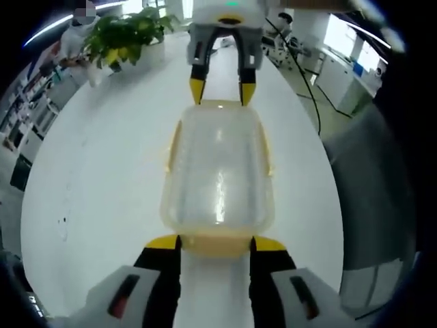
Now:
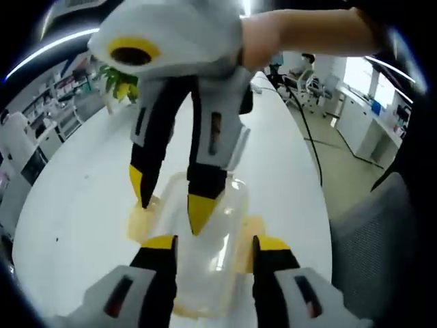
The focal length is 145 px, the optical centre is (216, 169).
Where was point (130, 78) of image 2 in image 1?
[118, 43]
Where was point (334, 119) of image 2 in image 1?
[313, 75]
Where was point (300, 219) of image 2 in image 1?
[298, 139]
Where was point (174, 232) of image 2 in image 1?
[194, 158]
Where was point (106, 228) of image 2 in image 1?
[119, 178]
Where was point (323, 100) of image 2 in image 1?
[302, 57]
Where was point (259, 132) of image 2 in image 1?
hidden
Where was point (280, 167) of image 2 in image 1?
[272, 101]
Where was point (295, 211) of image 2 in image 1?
[292, 133]
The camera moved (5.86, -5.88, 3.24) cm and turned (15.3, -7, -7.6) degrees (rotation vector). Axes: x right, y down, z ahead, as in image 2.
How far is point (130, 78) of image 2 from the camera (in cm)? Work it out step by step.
In image 1: (118, 43)
Lens distortion: too large to triangulate
Estimated depth ~ 35.1 cm
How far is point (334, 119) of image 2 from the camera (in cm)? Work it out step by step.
In image 1: (313, 75)
Lens distortion: too large to triangulate
Estimated depth ~ 235.0 cm
